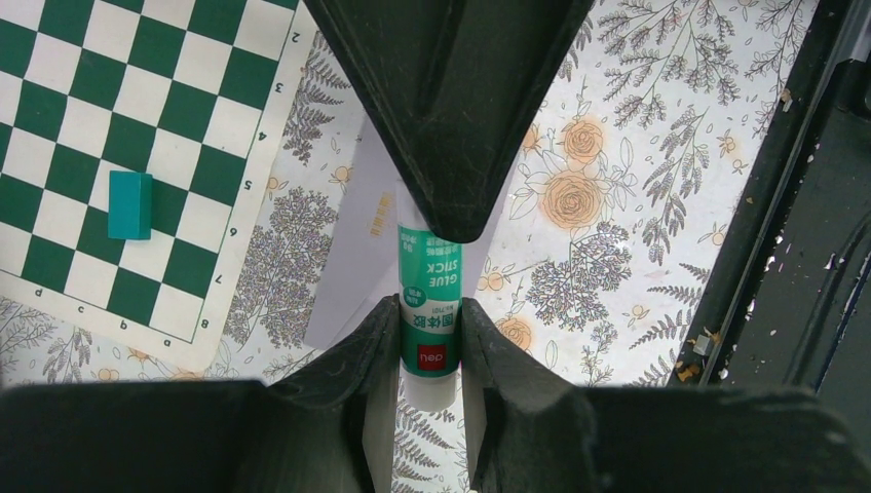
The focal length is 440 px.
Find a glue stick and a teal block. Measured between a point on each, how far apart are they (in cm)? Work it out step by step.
Glue stick: pixel (430, 256), depth ≈ 12.1 cm
Teal block: pixel (128, 182), depth ≈ 31.8 cm
Gap in the image plane ≈ 22.8 cm
Depth gap = 31.8 - 12.1 = 19.7 cm
Total distance = sqrt(gap in the image plane^2 + depth gap^2) = sqrt(22.8^2 + 19.7^2) = 30.1 cm
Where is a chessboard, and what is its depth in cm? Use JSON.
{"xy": [149, 84], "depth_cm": 32.4}
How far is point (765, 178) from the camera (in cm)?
30.0
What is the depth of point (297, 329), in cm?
33.1
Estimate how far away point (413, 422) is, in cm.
32.9
